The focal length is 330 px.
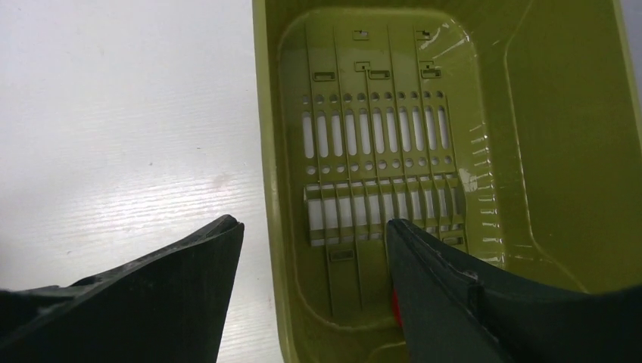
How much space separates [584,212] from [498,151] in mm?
111

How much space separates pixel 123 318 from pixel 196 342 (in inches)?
1.67

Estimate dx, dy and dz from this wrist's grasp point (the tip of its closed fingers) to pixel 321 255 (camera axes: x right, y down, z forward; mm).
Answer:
(6, 60, 192)

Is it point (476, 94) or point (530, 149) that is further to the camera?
point (476, 94)

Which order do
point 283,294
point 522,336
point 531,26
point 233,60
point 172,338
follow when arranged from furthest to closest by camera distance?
point 233,60 > point 531,26 > point 283,294 > point 172,338 > point 522,336

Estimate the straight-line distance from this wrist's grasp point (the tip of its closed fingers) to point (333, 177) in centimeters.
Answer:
20.4

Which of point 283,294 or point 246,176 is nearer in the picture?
point 283,294

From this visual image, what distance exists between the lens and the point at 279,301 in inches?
7.57

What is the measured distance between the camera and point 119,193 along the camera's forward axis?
0.338m

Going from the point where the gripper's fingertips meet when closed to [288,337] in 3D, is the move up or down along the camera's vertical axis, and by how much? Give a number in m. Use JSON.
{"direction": "down", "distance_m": 0.074}

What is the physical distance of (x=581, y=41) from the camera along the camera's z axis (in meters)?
0.274

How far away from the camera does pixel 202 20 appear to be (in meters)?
0.369

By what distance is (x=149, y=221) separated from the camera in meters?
0.339

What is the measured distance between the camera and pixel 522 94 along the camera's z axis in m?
0.338

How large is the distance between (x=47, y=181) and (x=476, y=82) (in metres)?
0.483

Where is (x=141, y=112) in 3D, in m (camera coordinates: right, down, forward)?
(-0.191, -0.073, 0.349)

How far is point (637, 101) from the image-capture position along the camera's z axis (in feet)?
0.798

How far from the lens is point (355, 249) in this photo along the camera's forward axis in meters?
0.348

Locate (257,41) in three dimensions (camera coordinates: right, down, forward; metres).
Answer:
(-0.039, -0.087, 0.204)

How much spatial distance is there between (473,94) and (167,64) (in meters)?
0.353

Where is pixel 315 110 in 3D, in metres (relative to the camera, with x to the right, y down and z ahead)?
(-0.003, -0.076, 0.354)

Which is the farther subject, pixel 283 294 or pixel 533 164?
pixel 533 164

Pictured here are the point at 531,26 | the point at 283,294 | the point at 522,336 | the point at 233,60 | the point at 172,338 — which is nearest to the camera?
the point at 522,336

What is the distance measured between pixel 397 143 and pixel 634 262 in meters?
0.220

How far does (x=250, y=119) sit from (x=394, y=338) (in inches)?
10.66

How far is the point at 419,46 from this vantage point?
38.0 centimetres

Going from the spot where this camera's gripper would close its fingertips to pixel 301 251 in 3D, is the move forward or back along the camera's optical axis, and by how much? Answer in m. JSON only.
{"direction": "forward", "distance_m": 0.190}
